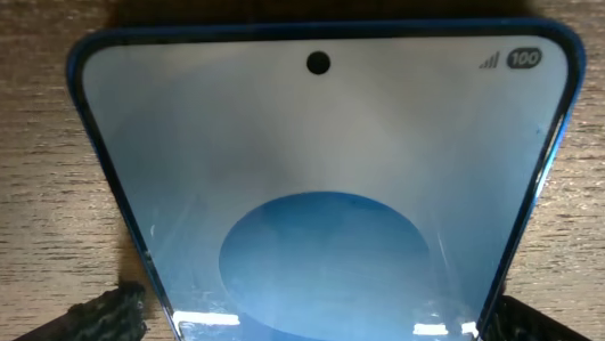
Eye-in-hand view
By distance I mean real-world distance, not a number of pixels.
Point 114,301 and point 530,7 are 10.2cm apart.
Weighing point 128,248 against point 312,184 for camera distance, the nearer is point 312,184.
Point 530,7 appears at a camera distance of 5.9cm.
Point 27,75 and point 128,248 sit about 4.4cm from each other.
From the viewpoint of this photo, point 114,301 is 8.6cm away.
